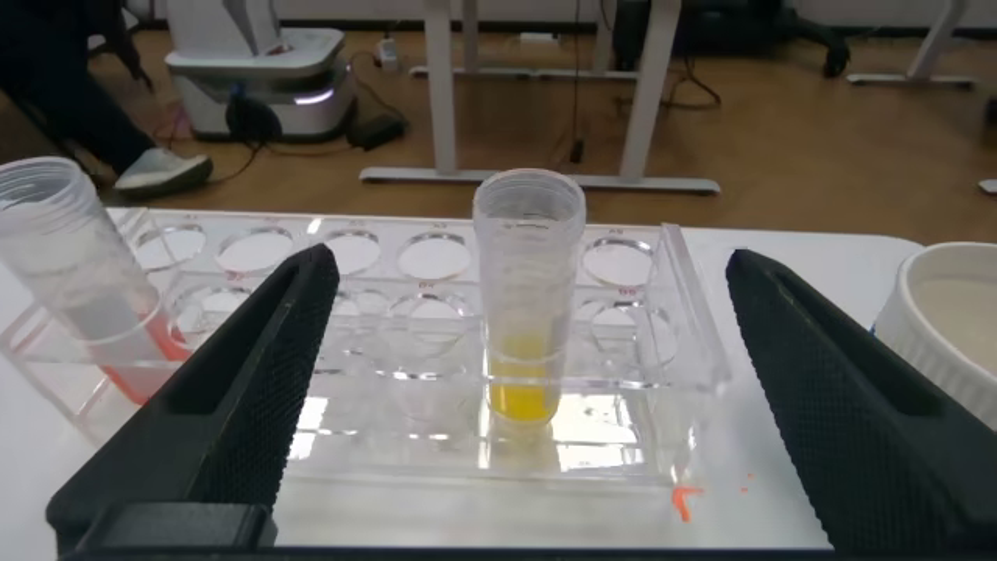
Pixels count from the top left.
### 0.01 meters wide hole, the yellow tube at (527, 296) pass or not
no

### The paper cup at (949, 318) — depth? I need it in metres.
0.168 meters

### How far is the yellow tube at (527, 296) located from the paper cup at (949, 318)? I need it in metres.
0.146 meters

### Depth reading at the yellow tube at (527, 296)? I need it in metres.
0.144 meters

